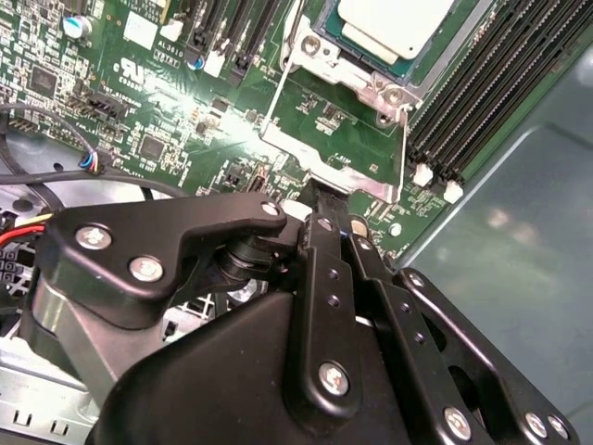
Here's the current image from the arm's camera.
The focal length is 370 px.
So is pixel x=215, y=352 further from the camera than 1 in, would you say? yes
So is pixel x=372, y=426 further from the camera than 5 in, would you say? no
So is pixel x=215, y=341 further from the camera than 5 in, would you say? no
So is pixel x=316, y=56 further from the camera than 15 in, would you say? no
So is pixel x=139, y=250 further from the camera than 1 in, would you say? yes
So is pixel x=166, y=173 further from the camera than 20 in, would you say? no
